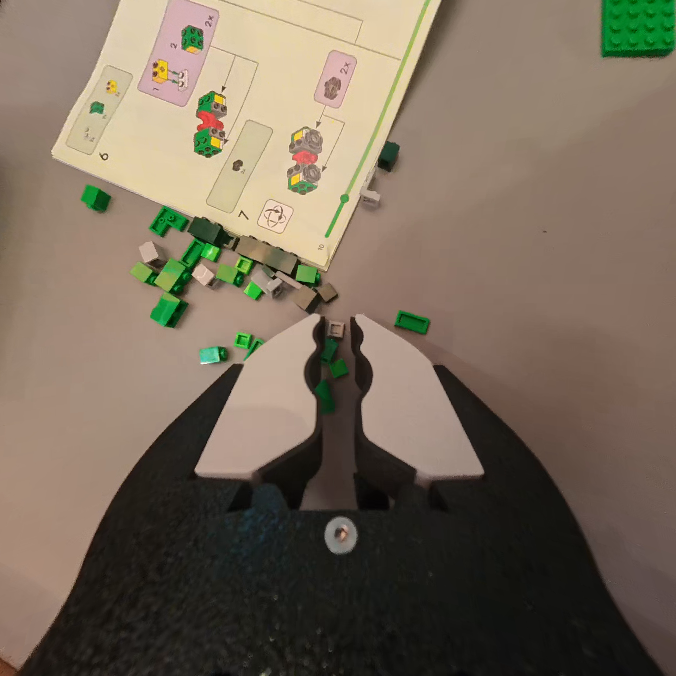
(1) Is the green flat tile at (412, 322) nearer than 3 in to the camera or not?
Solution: No.
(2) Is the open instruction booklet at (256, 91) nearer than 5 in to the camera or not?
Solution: No.
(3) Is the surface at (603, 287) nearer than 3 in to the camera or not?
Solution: No.
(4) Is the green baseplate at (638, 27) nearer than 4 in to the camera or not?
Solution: No.
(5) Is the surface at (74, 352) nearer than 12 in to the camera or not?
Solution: Yes.
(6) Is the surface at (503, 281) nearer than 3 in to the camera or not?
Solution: No.
